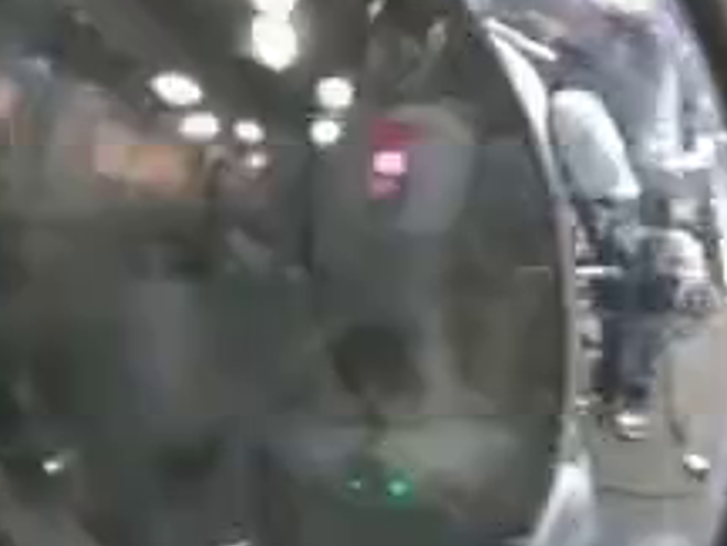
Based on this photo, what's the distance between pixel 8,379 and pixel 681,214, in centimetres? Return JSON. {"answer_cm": 39.8}
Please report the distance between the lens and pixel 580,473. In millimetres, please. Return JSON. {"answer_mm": 449}
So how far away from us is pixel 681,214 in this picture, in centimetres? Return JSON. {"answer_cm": 43.1}
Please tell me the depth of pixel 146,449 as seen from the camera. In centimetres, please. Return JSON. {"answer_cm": 61.4}
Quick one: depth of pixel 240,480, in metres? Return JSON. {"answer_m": 0.582}
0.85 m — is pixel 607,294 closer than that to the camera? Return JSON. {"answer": true}
